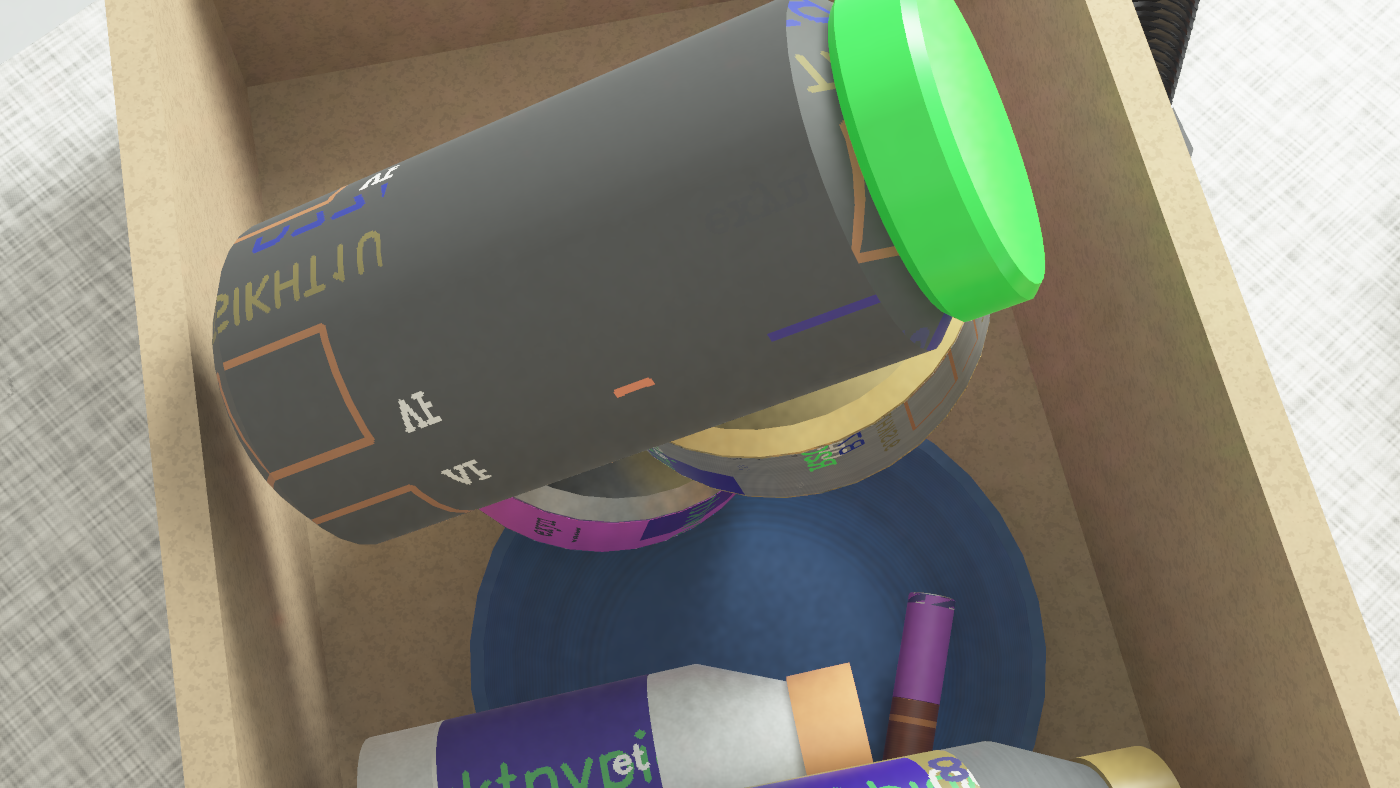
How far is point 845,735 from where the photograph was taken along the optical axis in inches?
14.36

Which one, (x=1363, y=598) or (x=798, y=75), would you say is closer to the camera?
(x=798, y=75)

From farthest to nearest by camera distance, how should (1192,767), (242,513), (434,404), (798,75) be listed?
(1192,767) → (242,513) → (434,404) → (798,75)

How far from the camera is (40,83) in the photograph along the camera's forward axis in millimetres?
511

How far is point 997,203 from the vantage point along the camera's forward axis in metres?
0.296

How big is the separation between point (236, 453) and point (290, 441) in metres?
0.057

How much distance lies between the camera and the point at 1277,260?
0.488 meters

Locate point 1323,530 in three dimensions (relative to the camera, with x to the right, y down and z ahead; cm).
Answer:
(10.9, 2.4, 33.0)

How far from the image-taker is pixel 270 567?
15.27 inches

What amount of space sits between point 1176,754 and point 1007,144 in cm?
16.1

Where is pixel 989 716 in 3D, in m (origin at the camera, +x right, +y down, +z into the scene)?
(0.064, 0.072, 0.421)

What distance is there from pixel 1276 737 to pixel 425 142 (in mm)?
267

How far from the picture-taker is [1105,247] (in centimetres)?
39.4

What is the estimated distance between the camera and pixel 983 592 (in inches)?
17.00

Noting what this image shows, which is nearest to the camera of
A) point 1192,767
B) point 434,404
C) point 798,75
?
point 798,75

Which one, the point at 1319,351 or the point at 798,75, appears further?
the point at 1319,351

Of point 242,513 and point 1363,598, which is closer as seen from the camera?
point 242,513

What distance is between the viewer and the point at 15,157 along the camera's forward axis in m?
0.502

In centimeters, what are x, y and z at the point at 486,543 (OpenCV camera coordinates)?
(-5.1, 3.6, 45.4)

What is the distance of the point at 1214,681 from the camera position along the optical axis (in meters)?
0.379

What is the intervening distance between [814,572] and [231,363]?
170 mm

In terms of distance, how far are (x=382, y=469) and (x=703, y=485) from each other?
0.095 m

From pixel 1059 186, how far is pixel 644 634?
0.139 meters
